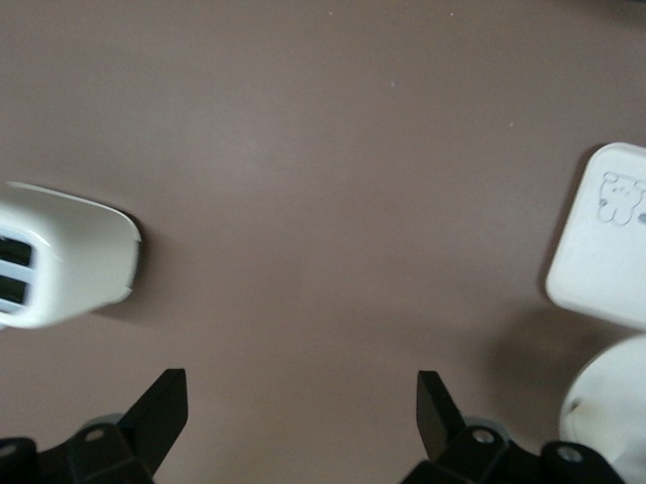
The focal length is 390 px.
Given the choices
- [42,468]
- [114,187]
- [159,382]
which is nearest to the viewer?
[42,468]

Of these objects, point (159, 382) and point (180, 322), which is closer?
point (159, 382)

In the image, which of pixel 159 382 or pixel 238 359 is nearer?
pixel 159 382

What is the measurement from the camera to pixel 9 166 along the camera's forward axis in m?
0.557

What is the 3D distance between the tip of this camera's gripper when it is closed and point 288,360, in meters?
0.414

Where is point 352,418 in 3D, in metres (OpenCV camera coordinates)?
(0.039, 0.251, 0.566)

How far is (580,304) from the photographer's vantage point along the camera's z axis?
0.525m

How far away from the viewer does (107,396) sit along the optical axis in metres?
0.587

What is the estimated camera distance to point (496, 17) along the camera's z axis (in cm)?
49.7

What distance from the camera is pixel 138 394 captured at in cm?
58.4

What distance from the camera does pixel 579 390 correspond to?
53.4 cm

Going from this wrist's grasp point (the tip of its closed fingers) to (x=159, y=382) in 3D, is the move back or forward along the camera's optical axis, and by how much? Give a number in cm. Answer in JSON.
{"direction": "back", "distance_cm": 2.9}

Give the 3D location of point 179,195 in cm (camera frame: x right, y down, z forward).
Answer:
(-20.6, -7.2, 54.6)

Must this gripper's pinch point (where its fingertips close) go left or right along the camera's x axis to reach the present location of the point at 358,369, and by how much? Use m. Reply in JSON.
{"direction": "right", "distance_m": 0.057}

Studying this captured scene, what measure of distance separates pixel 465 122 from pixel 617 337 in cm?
36.0

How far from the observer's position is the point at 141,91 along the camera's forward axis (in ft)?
1.751

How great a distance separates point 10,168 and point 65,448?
2.010ft

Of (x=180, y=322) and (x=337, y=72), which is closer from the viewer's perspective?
(x=337, y=72)

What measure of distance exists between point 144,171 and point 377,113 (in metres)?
0.331

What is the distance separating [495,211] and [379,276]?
179mm

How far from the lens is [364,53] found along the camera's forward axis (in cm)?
51.1

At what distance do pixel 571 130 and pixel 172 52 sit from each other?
0.541 m

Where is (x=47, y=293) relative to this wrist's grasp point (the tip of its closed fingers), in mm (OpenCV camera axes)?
(-284, -12, 245)

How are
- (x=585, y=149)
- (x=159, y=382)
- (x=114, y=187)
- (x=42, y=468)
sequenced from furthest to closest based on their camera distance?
(x=114, y=187)
(x=585, y=149)
(x=159, y=382)
(x=42, y=468)

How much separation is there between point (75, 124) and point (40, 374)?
0.378 m

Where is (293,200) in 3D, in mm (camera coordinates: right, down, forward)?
(-45, -63, 537)

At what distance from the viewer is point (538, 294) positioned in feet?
1.744
